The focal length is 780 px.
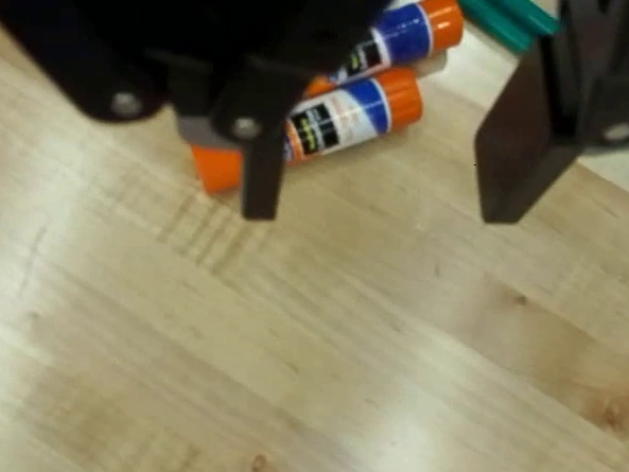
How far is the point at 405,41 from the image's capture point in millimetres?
275

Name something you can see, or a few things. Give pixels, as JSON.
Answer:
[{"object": "table", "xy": [66, 423]}]

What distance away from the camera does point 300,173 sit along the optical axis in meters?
0.291

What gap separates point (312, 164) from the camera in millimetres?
290

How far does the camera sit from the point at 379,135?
28.9 centimetres
